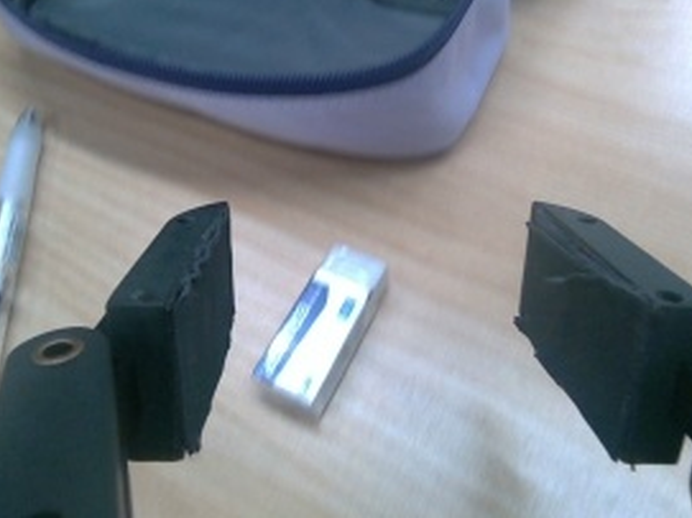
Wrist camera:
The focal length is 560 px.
Check whether the width of the eraser is under 4 centimetres. Return JSON. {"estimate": true}
Between the eraser and the table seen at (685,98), which is at greater depth? Return JSON. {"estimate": "table"}
What is the distance between the eraser seen at (323,327) and the table, measured point to point? Answer in cm. Return JSON. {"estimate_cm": 15.3}
